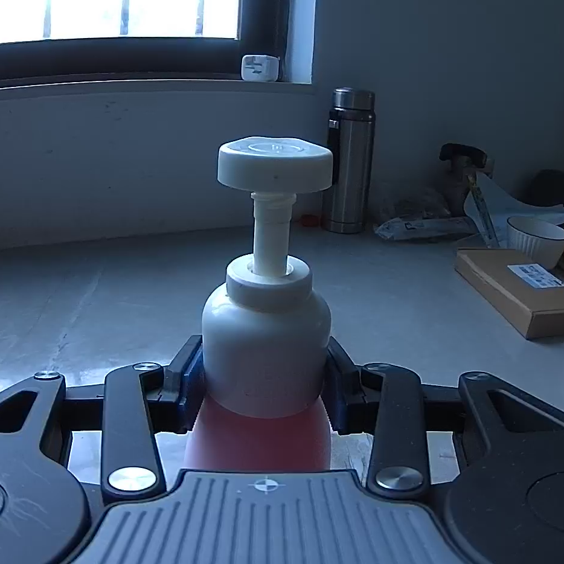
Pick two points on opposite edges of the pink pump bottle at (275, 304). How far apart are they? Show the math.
Physical span ≈ 3.0 cm
Opposite edges: (205, 304), (327, 305)
Apparent span = √((327 - 205)² + (305 - 304)²) = 122 px
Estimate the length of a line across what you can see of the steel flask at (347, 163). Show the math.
Physical span ≈ 25.8 cm
Opposite edges: (342, 233), (354, 88)
Apparent span = √((354 - 342)² + (233 - 88)²) = 145 px
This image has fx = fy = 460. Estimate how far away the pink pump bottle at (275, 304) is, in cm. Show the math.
Depth = focal length · physical span / apparent span = 460 · 3.0 / 122 = 11.3 cm
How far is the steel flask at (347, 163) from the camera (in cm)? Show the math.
Depth = focal length · physical span / apparent span = 460 · 25.8 / 145 = 81.8 cm
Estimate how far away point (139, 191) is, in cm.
74.5
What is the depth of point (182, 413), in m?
0.100
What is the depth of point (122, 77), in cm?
78.1
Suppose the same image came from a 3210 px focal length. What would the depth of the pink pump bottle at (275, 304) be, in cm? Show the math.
Depth = focal length · physical span / apparent span = 3210 · 3.0 / 122 = 78.9 cm
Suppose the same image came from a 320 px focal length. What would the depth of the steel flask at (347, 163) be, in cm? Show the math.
Depth = focal length · physical span / apparent span = 320 · 25.8 / 145 = 56.9 cm
